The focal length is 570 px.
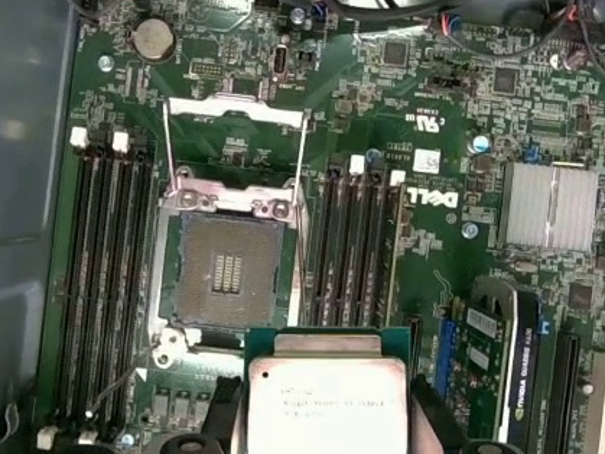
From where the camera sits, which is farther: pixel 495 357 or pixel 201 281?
pixel 201 281

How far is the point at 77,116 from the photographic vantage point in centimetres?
28.6

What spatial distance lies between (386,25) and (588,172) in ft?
0.416

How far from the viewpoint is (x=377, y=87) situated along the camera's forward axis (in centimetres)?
29.1

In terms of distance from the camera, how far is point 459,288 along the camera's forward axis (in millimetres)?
297

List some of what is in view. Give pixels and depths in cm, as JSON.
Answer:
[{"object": "motherboard", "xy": [439, 132], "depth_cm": 29.3}, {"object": "cpu cover", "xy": [234, 116], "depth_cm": 28.9}]

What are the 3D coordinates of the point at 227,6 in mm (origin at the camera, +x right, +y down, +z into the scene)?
(-38, -113, 286)

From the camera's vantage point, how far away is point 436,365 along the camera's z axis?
0.977 ft

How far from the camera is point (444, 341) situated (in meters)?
0.294

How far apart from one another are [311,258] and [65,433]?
14.7cm

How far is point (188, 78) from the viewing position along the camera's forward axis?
0.287m

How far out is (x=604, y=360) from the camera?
0.289 meters

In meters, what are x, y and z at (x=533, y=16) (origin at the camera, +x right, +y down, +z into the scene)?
(0.123, -0.112, 0.301)

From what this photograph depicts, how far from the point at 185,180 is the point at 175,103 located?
41mm

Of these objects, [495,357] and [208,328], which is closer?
[495,357]

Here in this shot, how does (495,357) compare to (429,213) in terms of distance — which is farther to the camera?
(429,213)

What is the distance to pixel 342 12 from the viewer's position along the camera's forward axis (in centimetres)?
27.1

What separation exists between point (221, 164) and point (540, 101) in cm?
16.7
